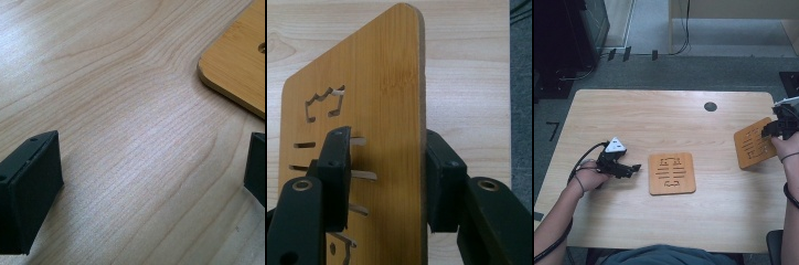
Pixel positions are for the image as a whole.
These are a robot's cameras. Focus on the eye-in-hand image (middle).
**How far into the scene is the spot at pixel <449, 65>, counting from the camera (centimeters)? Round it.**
19 centimeters

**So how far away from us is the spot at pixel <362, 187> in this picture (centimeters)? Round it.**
10 centimeters

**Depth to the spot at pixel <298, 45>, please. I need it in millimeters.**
189 millimeters

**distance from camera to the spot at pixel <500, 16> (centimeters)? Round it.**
20 centimeters

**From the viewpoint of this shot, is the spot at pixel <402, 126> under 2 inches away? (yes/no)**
no

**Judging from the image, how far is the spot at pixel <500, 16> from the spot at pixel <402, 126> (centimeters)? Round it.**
16 centimeters

